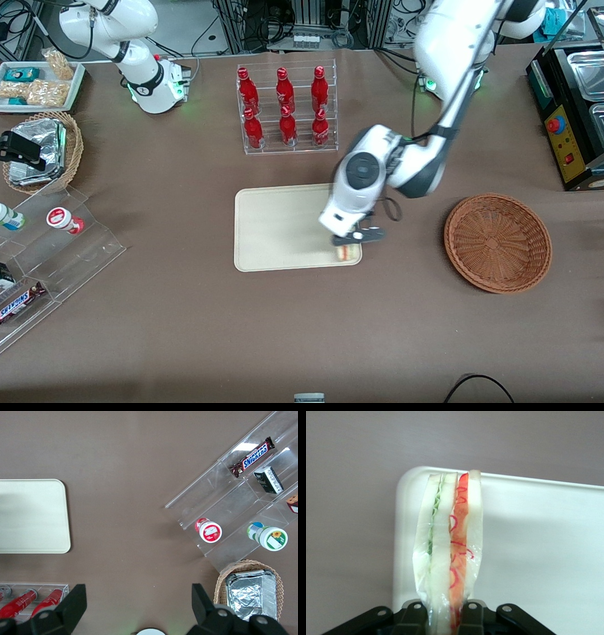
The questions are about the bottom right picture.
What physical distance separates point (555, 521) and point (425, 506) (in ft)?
0.627

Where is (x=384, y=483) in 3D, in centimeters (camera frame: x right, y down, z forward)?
(-8.8, -5.0, 25.3)

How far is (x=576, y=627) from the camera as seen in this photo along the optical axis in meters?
0.288

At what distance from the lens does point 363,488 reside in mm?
255

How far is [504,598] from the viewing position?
280 mm

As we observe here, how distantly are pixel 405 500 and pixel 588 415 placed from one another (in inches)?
9.57

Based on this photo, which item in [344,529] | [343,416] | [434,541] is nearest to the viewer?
[434,541]

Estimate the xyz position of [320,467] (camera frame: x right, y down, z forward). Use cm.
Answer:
(-16.5, -6.8, 25.1)

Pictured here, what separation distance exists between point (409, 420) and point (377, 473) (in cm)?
7.4

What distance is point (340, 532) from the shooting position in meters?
0.266

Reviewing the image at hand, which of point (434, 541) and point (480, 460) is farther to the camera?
point (480, 460)

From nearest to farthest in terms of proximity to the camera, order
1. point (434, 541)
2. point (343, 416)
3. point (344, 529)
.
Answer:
point (434, 541)
point (343, 416)
point (344, 529)

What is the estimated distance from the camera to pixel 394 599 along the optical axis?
28.4 cm

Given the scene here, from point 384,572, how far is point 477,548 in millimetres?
195

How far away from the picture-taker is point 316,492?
10.10 inches

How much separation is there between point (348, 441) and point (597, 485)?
31.3 cm

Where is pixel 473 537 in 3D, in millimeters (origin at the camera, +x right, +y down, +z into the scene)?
(12, 9, 128)

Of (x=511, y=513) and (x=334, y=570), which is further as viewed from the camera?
(x=334, y=570)

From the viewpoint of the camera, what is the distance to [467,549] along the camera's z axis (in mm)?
124

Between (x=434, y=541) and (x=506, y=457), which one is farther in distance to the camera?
(x=506, y=457)

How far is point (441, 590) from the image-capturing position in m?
0.114

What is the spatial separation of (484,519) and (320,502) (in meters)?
0.211

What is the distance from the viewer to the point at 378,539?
0.268 meters
